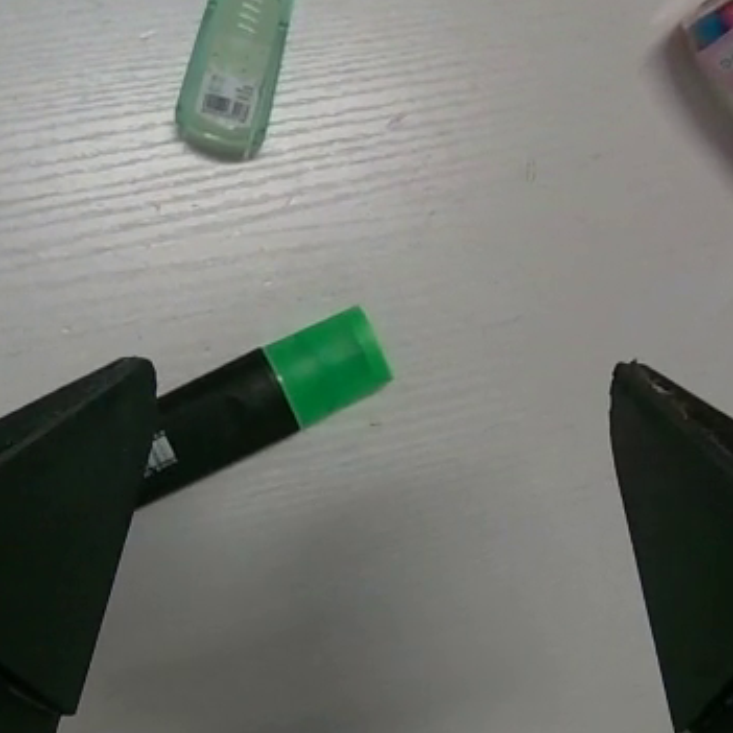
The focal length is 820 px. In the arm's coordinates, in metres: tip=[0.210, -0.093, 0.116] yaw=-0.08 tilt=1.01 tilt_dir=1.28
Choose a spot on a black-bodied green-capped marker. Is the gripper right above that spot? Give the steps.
Black-bodied green-capped marker: at (314, 372)
Spot straight below the gripper: (294, 372)
Error right in the picture ≈ 0.006 m
Error up in the picture ≈ 0.000 m
Picture right, in the arm's axes = (cos(yaw), sin(yaw)) = (cos(-0.08), sin(-0.08)) = (0.997, -0.080)
Picture up, in the arm's axes = (-sin(yaw), cos(yaw)) = (0.080, 0.997)
Move = error right · picture right + error up · picture up = 0.006 · (0.997, -0.080) + 0.000 · (0.080, 0.997) = (0.006, 0.000) m
Goal = tip + move = (0.210, -0.093) + (0.006, 0.000) = (0.216, -0.093) m
Distance to move = √(0.006² + 0.000²) = 0.006 m
Lined up (within 0.02 m)? 0.006 < 0.02, so yes
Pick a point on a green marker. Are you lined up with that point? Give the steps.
Green marker: at (226, 99)
Spot straight below the gripper: (294, 372)
Error right in the picture ≈ -0.020 m
Error up in the picture ≈ 0.080 m
Picture right, in the arm's axes = (cos(yaw), sin(yaw)) = (cos(-0.08), sin(-0.08)) = (0.997, -0.080)
Picture up, in the arm's axes = (-sin(yaw), cos(yaw)) = (0.080, 0.997)
Move = error right · picture right + error up · picture up = -0.020 · (0.997, -0.080) + 0.080 · (0.080, 0.997) = (-0.014, 0.081) m
Goal = tip + move = (0.210, -0.093) + (-0.014, 0.081) = (0.196, -0.012) m
Distance to move = √((-0.014)² + 0.081²) = 0.082 m
Lined up (within 0.02 m)? 0.082 ≥ 0.02, so no
